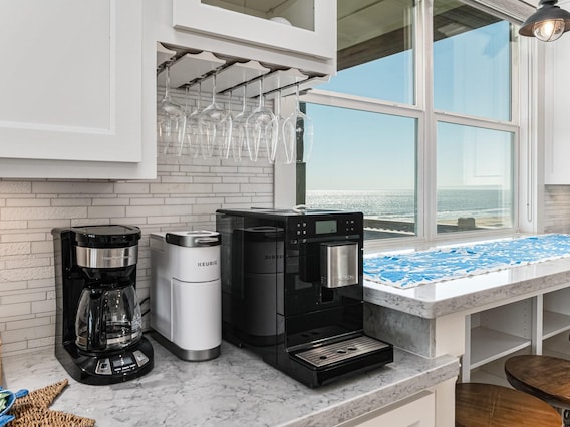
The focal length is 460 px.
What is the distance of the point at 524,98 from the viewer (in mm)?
3362

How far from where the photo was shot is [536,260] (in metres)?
2.07

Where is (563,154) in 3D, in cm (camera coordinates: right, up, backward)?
(197, 42, -328)

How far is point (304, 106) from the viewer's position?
7.14 ft

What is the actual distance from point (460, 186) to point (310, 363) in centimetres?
230

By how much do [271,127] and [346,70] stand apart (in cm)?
102

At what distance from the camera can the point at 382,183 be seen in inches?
102

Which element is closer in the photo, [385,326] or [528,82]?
[385,326]

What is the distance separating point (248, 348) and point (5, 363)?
2.22 ft

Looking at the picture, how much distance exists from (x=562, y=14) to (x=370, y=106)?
0.93 meters

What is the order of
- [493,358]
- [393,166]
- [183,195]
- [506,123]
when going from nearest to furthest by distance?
[183,195] → [493,358] → [393,166] → [506,123]

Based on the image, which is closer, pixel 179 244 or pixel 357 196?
pixel 179 244

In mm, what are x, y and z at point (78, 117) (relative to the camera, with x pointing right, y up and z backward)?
(-464, 216, -1015)

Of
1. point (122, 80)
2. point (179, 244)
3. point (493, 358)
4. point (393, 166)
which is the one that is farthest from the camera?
point (393, 166)

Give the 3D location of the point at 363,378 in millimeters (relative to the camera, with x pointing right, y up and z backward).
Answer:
(204, -428, -1189)

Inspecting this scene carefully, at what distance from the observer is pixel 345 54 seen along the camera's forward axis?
241 centimetres

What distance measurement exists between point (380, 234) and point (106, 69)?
6.03 ft

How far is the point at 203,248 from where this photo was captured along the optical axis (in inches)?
49.5

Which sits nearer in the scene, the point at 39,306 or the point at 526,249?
the point at 39,306

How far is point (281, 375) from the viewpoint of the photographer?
3.95 feet

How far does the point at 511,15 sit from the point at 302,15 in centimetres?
240

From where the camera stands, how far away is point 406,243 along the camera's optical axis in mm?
2654

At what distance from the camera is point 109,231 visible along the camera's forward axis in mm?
1164
